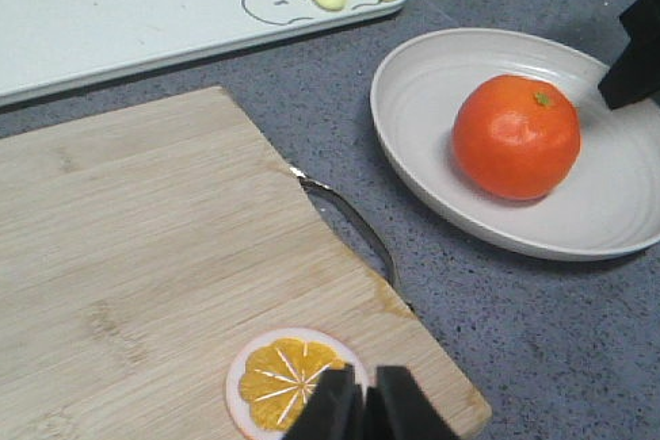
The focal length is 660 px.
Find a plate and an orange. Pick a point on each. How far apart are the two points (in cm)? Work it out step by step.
Plate: pixel (626, 192), depth ≈ 41.5 cm
Orange: pixel (515, 137), depth ≈ 34.9 cm
Offset across the image ≈ 8.7 cm
Depth offset = 41.5 - 34.9 = 6.6 cm
Straight-line distance = √(offset across the image² + depth offset²) = √(8.7² + 6.6²) = 10.9 cm
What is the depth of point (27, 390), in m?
0.25
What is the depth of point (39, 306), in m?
0.27
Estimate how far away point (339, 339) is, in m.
0.29
